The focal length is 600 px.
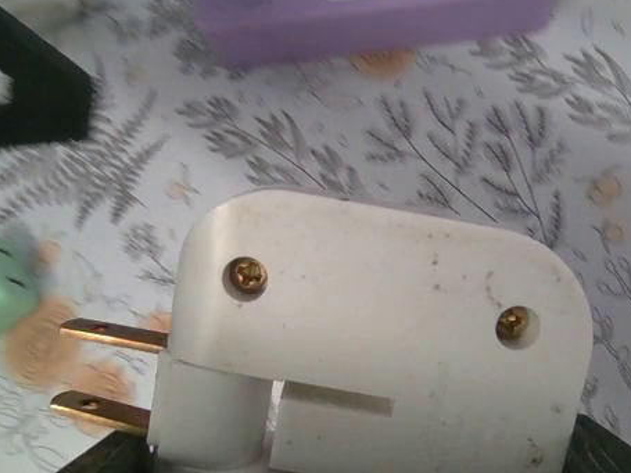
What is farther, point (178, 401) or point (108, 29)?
point (108, 29)

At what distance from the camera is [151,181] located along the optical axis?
0.939 feet

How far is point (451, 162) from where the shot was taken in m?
0.256

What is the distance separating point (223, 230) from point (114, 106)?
0.254m

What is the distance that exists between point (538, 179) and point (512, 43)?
0.224 feet

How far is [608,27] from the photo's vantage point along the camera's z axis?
0.260 metres

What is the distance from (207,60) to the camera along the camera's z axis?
0.992 feet

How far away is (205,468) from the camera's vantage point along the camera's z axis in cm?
8.0

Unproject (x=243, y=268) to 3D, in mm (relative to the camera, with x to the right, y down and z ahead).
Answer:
(-9, 4, 79)

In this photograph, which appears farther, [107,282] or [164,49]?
[164,49]

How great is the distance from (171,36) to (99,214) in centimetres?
10.0

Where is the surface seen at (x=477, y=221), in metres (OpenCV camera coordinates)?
(0.067, -0.006, 0.245)

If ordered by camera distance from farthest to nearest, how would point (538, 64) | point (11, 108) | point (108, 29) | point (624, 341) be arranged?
1. point (108, 29)
2. point (538, 64)
3. point (624, 341)
4. point (11, 108)

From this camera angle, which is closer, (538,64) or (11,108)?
(11,108)

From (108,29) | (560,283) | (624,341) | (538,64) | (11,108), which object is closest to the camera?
(560,283)

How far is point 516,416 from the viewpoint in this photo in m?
0.075

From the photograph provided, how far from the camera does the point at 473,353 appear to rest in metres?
0.075

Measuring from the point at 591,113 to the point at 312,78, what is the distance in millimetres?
126

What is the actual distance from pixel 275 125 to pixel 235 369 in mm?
216

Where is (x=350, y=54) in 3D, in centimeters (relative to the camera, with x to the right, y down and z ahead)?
(1.7, -8.6, 28.3)

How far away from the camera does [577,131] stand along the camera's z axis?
0.248m

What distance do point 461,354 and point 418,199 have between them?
0.183 m

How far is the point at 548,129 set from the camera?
0.251m
